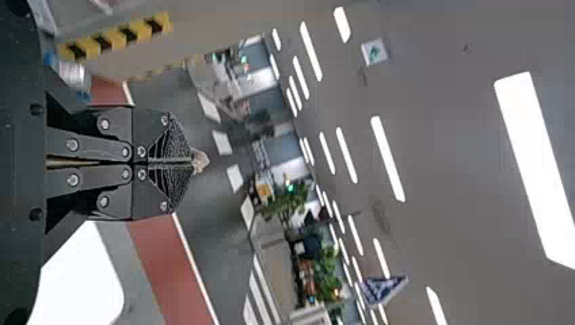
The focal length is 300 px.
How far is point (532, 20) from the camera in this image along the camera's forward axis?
1604 millimetres

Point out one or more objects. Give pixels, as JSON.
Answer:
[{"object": "towel", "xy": [201, 161]}]

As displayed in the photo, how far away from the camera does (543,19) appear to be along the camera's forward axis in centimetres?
154.8

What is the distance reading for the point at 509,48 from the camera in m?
1.803

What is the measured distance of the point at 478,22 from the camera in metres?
1.978

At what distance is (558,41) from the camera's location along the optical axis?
1508mm

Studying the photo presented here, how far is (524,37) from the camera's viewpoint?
1684 millimetres

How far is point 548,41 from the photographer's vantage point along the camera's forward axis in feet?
5.105
